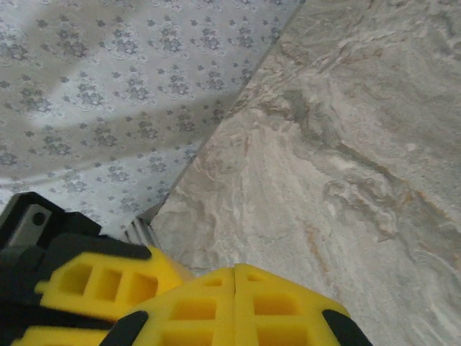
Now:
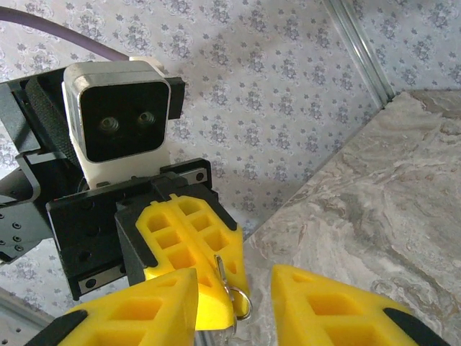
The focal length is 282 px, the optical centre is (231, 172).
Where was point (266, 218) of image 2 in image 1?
[208, 136]
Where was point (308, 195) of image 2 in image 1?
[249, 100]
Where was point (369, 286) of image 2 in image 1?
[321, 189]
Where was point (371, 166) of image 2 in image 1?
[313, 53]
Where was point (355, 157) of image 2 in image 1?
[295, 45]
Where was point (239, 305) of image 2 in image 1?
moved
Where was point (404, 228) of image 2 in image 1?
[354, 118]
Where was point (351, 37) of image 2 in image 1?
out of view
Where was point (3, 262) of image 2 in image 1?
moved
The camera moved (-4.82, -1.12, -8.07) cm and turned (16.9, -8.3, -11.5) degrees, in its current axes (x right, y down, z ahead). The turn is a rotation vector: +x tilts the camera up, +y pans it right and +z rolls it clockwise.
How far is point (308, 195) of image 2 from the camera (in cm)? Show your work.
Same point in image 1: (249, 100)
Lens distortion: small
With the camera's turn undone = (249, 100) rotated by (-16.9, 8.3, 11.5) degrees = (295, 193)
Disparity in x = 295 − 308 = -13 px
Pixels from centre = 295 − 231 = 64 px
Depth = (focal length × move right − pixels from centre × move ahead) ÷ disparity = (282 × (-4.82) − 64 × (-8.07)) ÷ (-13) = (-1359.24 − (-516.48)) ÷ (-13) = -842.76 ÷ (-13) = 64.8 cm
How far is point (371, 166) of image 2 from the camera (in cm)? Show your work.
Same point in image 1: (313, 53)
Lens distortion: small
With the camera's turn undone = (313, 53) rotated by (-16.9, 8.3, 11.5) degrees = (366, 160)
Disparity in y = 160 − 166 = -6 px, too small to triangulate
Depth by eye ≈ 58.3 cm
